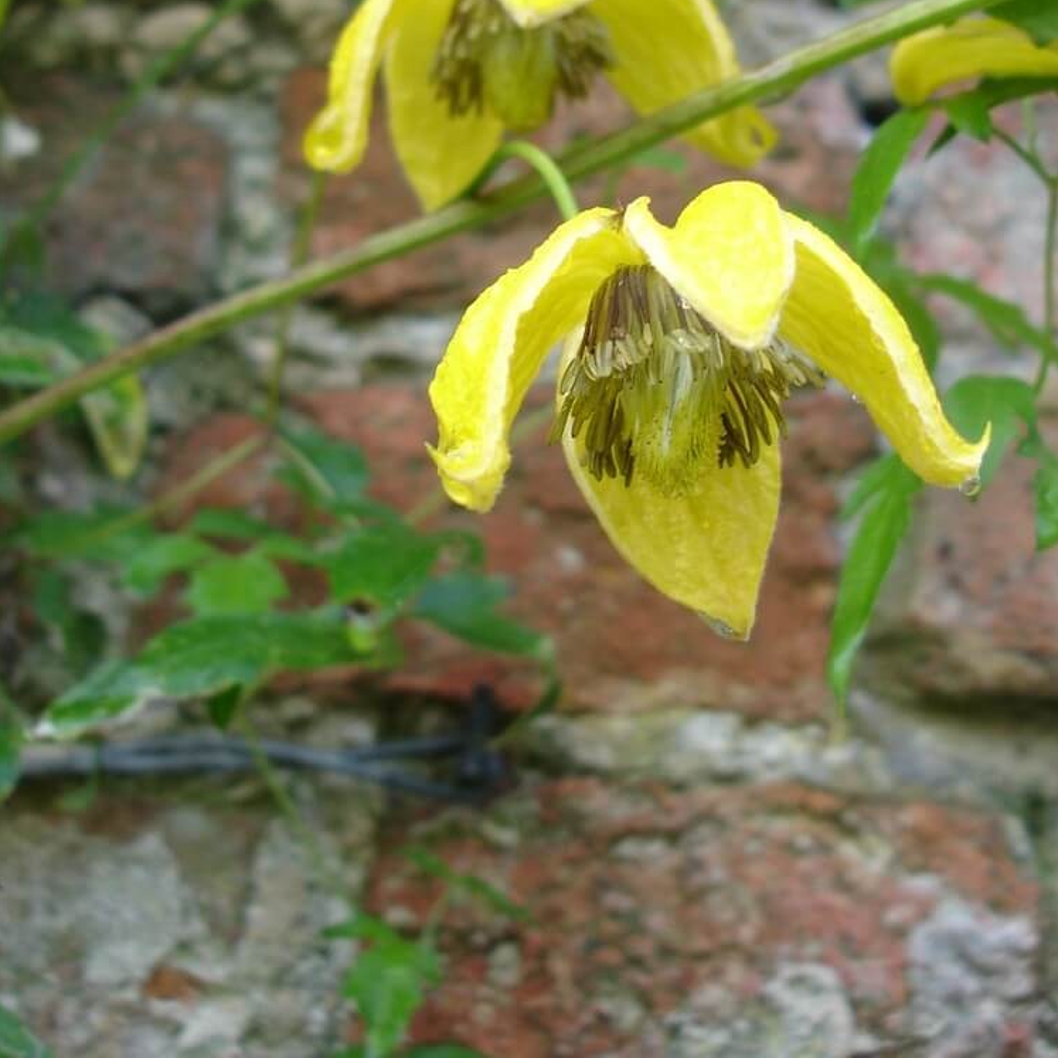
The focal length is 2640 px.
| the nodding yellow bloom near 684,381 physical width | 2in |
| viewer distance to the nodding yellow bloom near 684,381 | 11in |
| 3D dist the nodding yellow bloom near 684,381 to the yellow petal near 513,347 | 1in |
